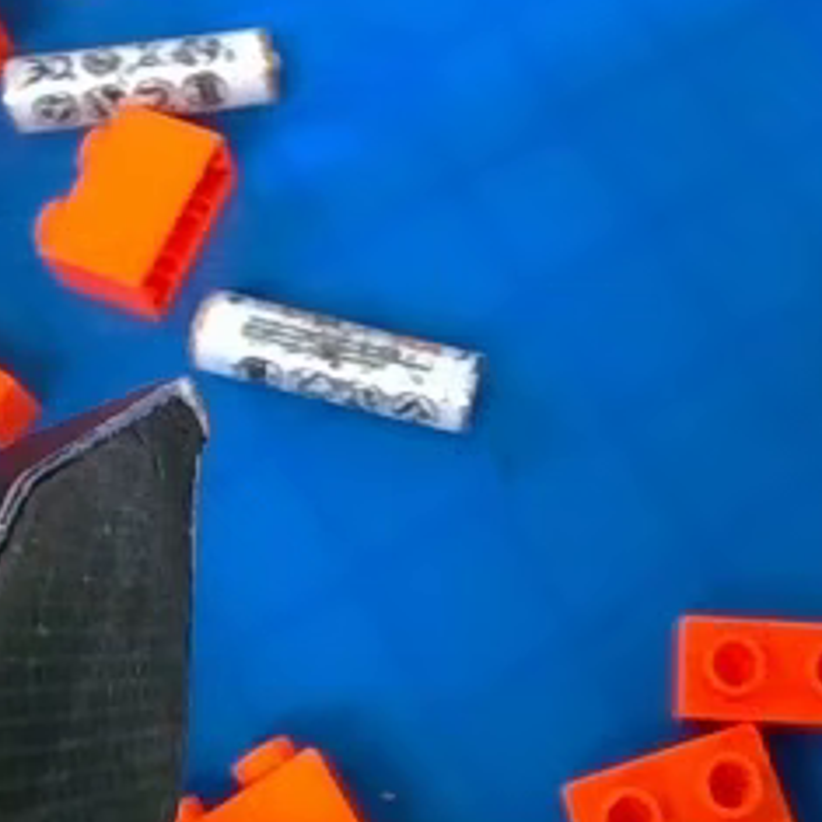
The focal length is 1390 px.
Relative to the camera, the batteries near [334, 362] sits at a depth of 21.5 cm.
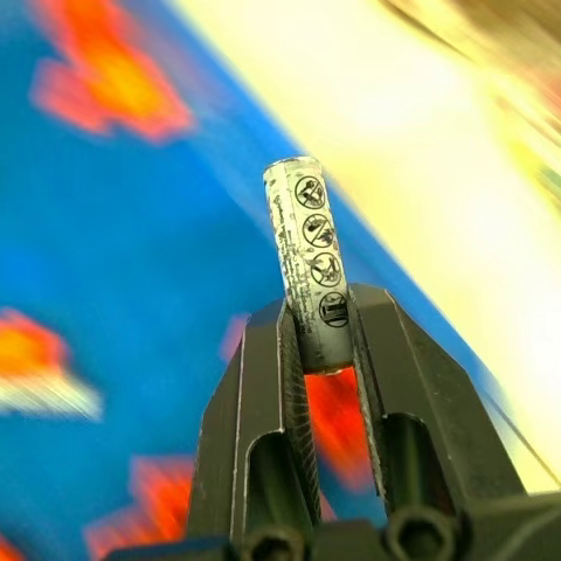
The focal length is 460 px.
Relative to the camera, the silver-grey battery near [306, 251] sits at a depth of 10.0 cm.
